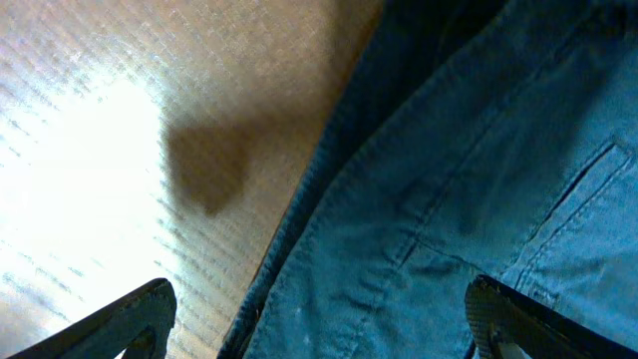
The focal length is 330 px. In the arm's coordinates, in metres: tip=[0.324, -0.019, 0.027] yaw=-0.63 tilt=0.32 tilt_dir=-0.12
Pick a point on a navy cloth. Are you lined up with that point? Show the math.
Navy cloth: at (471, 179)
Where the gripper would land: (292, 236)
Gap right in the image ~ 0.079 m
Gap up in the image ~ 0.019 m
Image right, in the arm's axes = (cos(yaw), sin(yaw)) = (cos(-0.63), sin(-0.63)) = (0.808, -0.589)
Image up, in the arm's axes = (-sin(yaw), cos(yaw)) = (0.589, 0.808)
Move = gap right * image right + gap up * image up = 0.079 * (0.808, -0.589) + 0.019 * (0.589, 0.808) = (0.075, -0.031) m
New position = tip + move = (0.324, -0.019) + (0.075, -0.031) = (0.399, -0.050) m
Length of the move = sqrt(0.075**2 + (-0.031)**2) = 0.081 m
Lined up (within 0.02 m)? 0.081 >= 0.02, so no
